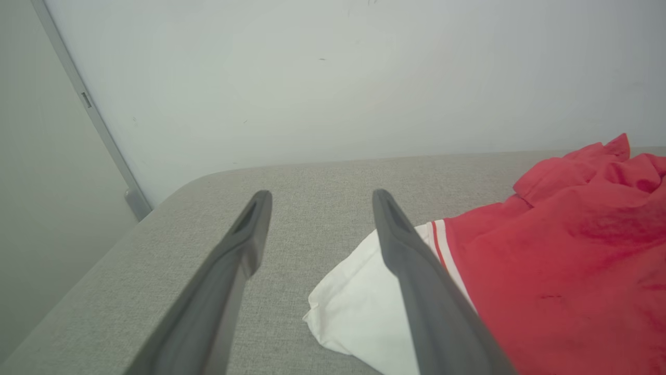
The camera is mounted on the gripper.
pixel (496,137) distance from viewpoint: 0.592 metres
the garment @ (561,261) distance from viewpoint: 0.207 metres
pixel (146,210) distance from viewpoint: 0.823 metres
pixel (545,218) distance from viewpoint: 0.236 metres
